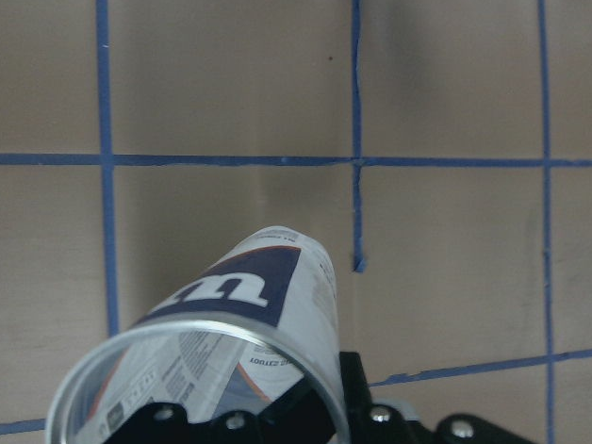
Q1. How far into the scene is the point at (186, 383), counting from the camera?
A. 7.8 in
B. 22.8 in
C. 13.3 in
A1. A

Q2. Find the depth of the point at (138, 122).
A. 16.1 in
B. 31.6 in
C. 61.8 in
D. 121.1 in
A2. A

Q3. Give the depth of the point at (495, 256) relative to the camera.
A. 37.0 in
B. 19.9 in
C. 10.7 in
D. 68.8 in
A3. B

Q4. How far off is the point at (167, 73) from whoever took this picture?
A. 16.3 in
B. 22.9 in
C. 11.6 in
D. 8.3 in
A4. A

